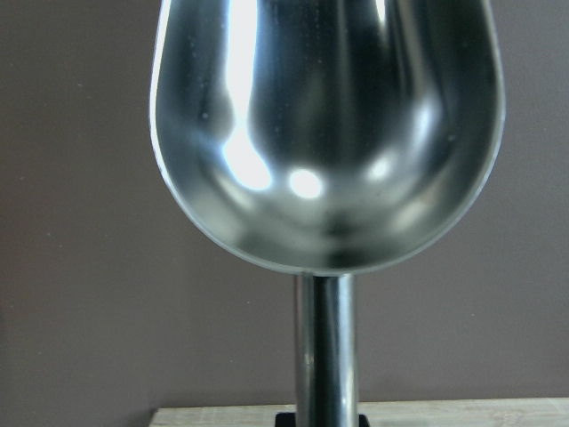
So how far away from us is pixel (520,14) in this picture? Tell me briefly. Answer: About 9.4 inches from the camera.
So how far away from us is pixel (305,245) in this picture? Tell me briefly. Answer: About 4.8 inches from the camera.
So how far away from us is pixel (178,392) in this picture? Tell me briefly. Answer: About 11.7 inches from the camera.
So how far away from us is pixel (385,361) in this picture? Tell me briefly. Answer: About 11.4 inches from the camera.
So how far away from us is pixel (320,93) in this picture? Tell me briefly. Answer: About 5.1 inches from the camera.
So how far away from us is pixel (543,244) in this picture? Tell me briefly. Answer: About 10.6 inches from the camera.
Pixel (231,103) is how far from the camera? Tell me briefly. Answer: 5.1 inches, roughly.
